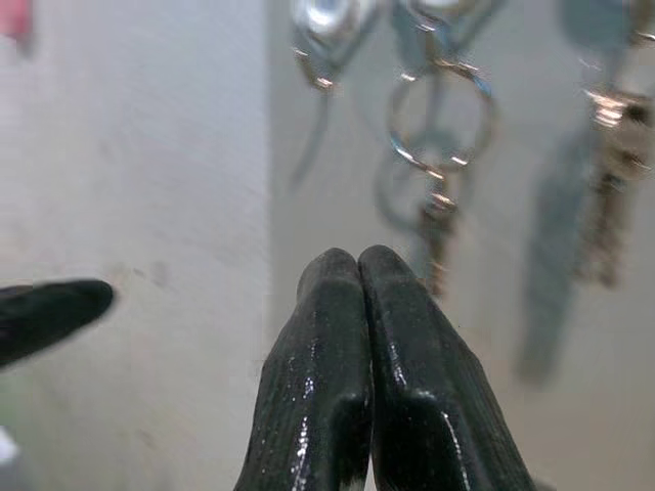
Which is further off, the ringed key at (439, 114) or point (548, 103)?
ringed key at (439, 114)
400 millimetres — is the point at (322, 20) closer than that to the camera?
yes
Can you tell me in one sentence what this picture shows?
A black gripper is reaching toward a pale surface where metal keys hang from shiny hooks, one of them on a large ring.
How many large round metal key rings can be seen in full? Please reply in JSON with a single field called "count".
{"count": 1}
